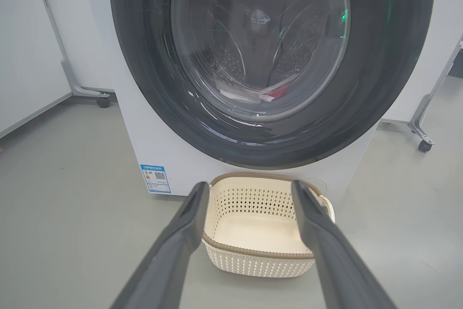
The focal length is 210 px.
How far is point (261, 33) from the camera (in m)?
0.41
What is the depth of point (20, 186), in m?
0.66
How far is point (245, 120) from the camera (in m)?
0.45
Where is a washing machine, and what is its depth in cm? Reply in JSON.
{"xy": [258, 83], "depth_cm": 47.1}
